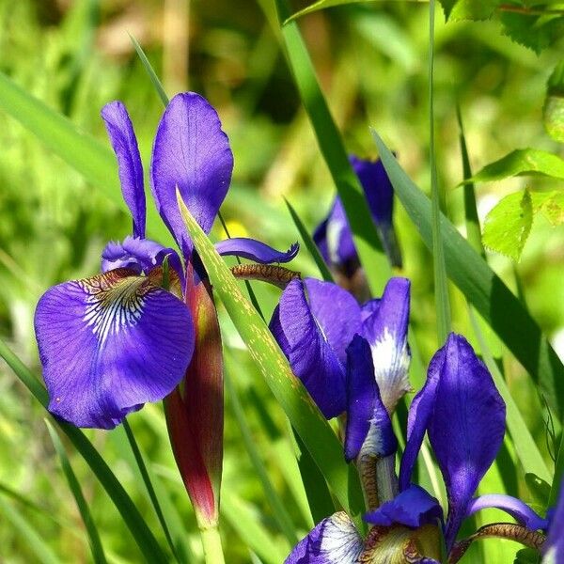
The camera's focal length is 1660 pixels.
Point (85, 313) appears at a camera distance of 36.9 centimeters.
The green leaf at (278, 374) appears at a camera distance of 35.2 centimeters.
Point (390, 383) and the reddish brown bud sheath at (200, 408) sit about 5.3 centimeters from each other.
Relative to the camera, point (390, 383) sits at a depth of 39.9 centimeters.
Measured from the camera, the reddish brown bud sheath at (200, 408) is 37.0 centimeters away.
